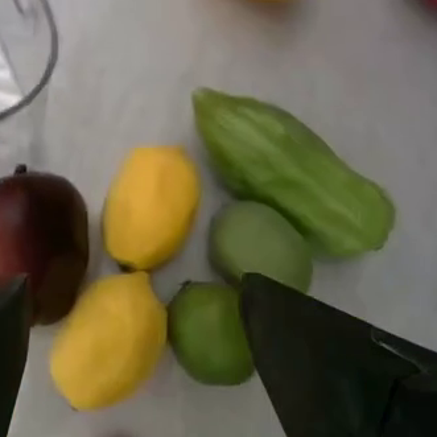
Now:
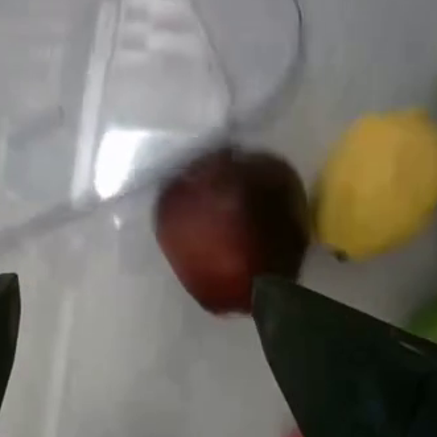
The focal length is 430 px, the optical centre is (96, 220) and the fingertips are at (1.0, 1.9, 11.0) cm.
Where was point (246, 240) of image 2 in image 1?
[25, 244]
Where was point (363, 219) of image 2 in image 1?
[137, 230]
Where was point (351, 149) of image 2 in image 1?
[126, 174]
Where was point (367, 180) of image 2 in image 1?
[138, 193]
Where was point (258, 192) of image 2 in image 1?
[39, 200]
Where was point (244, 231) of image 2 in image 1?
[27, 235]
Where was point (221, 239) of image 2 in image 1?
[2, 242]
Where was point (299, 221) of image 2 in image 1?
[78, 233]
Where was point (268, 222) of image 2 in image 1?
[50, 228]
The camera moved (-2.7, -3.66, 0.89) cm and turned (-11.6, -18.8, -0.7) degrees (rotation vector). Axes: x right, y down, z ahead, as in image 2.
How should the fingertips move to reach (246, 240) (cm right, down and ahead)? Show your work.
Same point in image 1: (25, 244)
Lens distortion: small
With the camera's turn undone = (25, 244) rotated by (11.6, 18.8, 0.7) degrees = (168, 156)
Disparity in y = 156 - 240 = -84 px
Pixels from centre = 156 - 220 = -64 px
Depth = (focal length · move down - pixels from centre · move ahead) / disparity = (430 · (-3.66) - (-64) · 0.89) / (-84) = (-1573.8 - (-56.96)) / (-84) = -1516.84 / (-84) = 18.1 cm
Right of the camera = (x - centre x) · depth / focal length = (246 - 96) · 18.1 / 430 = 6.3 cm
Down from the camera = (y - centre y) · depth / focal length = (240 - 220) · 18.1 / 430 = 0.8 cm
From the fingertips = (right, down, depth) - fingertips = (6.3, 0.8, 18.1) - (1.0, 1.9, 11.0) = (5.3, -1.1, 7.1) cm
Between the fingers? no
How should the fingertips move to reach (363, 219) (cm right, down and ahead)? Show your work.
Same point in image 1: (137, 230)
Lens distortion: small
With the camera's turn undone = (137, 230) rotated by (11.6, 18.8, 0.7) degrees = (293, 140)
Disparity in y = 140 - 219 = -79 px
Pixels from centre = 140 - 220 = -80 px
Depth = (focal length · move down - pixels from centre · move ahead) / disparity = (430 · (-3.66) - (-80) · 0.89) / (-79) = (-1573.8 - (-71.2)) / (-79) = -1502.6 / (-79) = 19.0 cm
Right of the camera = (x - centre x) · depth / focal length = (363 - 96) · 19.0 / 430 = 11.8 cm
Down from the camera = (y - centre y) · depth / focal length = (219 - 220) · 19.0 / 430 = 0.0 cm
From the fingertips = (right, down, depth) - fingertips = (11.8, 0.0, 19.0) - (1.0, 1.9, 11.0) = (10.8, -1.9, 8.0) cm
Between the fingers? no
